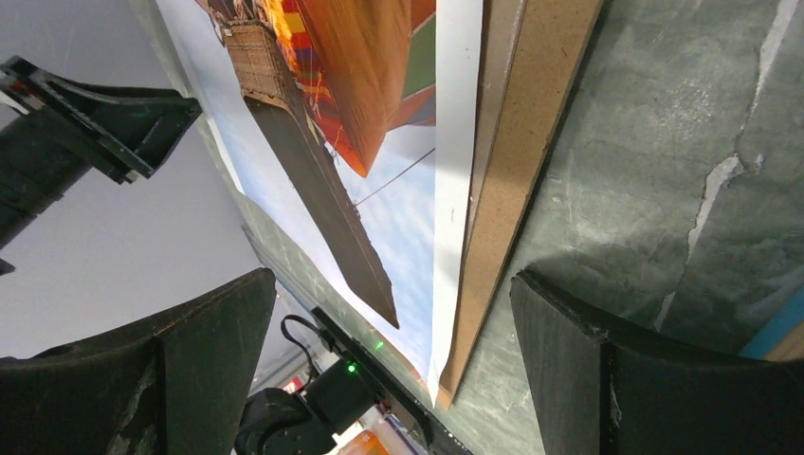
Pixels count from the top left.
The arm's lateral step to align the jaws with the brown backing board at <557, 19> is 3.8cm right.
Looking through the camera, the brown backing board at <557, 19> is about 8.9cm away.
